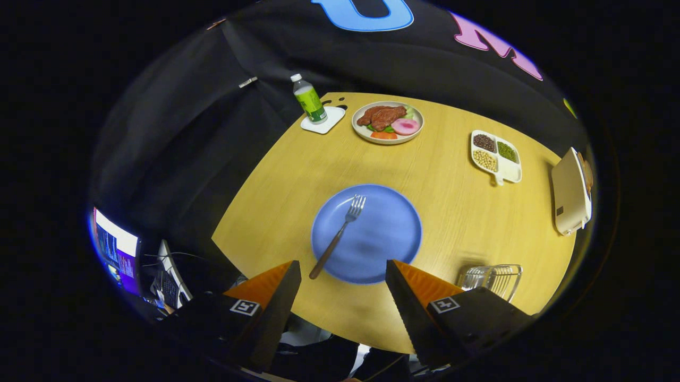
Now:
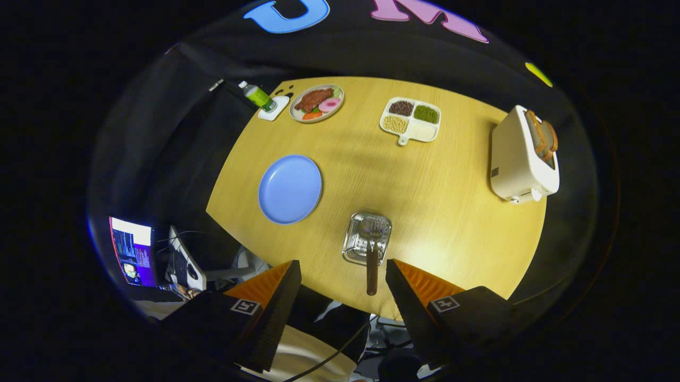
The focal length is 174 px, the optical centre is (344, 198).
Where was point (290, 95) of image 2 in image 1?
[344, 108]
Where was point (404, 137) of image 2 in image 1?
[498, 176]
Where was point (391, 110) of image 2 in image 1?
[477, 144]
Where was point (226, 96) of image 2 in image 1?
[255, 98]
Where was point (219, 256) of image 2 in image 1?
[216, 283]
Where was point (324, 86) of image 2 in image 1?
[391, 103]
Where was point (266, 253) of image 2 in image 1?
[313, 317]
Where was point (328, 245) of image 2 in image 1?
hidden
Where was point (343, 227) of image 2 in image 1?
hidden
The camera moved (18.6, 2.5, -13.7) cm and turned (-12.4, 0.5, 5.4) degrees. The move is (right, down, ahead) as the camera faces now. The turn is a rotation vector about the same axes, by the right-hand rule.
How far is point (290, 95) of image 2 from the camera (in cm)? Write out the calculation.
Match in image 1: (344, 108)
Lens distortion: too large to triangulate
Depth by eye ≈ 58.9 cm
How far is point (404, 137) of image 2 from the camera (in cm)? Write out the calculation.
Match in image 1: (498, 176)
Lens distortion: too large to triangulate
Depth by eye ≈ 39.1 cm
